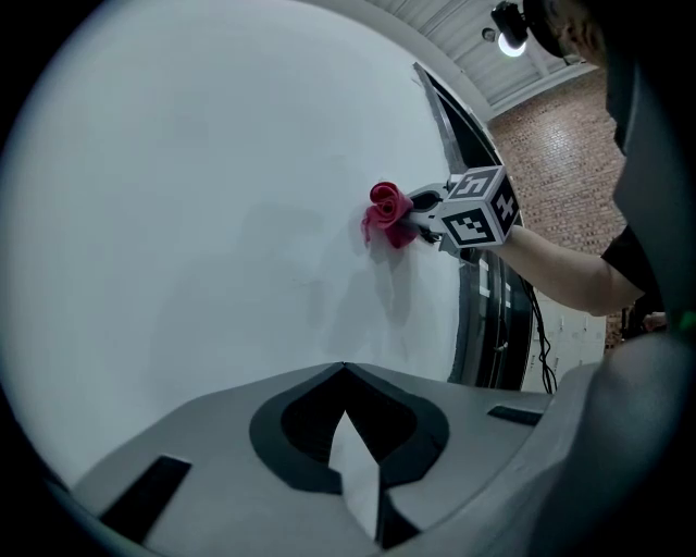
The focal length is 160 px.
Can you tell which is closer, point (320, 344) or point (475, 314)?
point (320, 344)

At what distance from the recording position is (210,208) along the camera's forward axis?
0.173m

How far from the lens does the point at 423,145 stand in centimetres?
43.2

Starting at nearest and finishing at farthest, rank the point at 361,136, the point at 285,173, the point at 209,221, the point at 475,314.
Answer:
the point at 209,221
the point at 285,173
the point at 361,136
the point at 475,314

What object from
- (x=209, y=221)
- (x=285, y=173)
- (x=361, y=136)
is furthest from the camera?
(x=361, y=136)

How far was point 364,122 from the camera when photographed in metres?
0.320

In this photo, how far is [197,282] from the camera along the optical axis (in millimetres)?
160

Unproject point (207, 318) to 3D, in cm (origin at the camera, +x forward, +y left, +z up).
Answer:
(16.2, 17.0, -5.3)

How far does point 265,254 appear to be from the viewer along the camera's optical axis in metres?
0.204

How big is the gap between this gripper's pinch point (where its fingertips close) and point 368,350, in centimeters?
16.3

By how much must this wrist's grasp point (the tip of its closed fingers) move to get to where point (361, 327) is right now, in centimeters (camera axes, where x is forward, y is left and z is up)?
(14.4, -1.5, -3.1)

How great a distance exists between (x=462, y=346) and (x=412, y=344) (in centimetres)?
18.2

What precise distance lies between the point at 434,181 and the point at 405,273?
0.332 metres

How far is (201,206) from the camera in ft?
0.549

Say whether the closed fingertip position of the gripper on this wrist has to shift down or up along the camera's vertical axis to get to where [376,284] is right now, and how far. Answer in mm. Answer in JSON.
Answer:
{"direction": "up", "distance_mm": 37}

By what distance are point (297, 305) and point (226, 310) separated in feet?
0.297

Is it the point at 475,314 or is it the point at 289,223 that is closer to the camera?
the point at 289,223

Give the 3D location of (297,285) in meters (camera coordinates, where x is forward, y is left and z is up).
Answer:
(0.218, 0.068, -0.014)

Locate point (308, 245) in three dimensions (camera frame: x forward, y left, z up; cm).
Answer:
(23.1, 5.6, 4.3)

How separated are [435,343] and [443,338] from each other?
0.031 m

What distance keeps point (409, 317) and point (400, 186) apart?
11.28 inches

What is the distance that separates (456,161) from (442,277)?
1.507ft

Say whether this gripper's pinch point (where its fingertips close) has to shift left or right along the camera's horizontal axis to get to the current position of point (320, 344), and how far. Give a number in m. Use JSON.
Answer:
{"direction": "left", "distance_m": 0.046}

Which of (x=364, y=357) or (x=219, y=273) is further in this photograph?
(x=364, y=357)

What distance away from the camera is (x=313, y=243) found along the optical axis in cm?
23.5

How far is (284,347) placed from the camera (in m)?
0.200

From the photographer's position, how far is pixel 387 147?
34.2 centimetres
